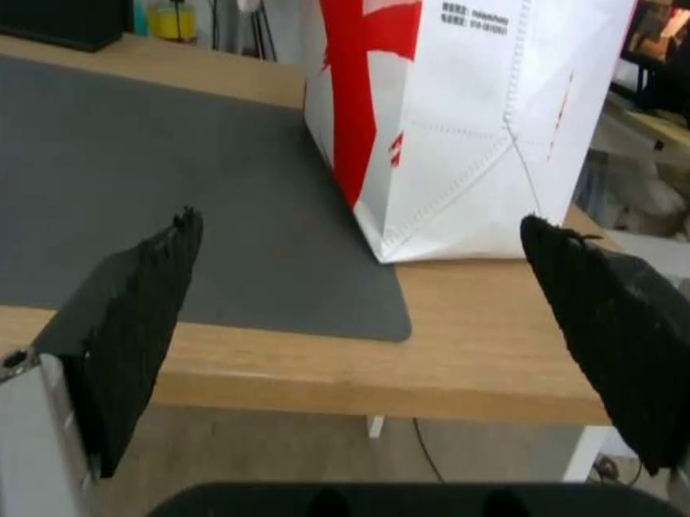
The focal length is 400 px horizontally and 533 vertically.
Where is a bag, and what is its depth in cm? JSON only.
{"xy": [462, 112], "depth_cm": 33.1}
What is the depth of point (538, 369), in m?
0.339
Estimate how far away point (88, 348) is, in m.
0.074
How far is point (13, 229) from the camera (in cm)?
33.0
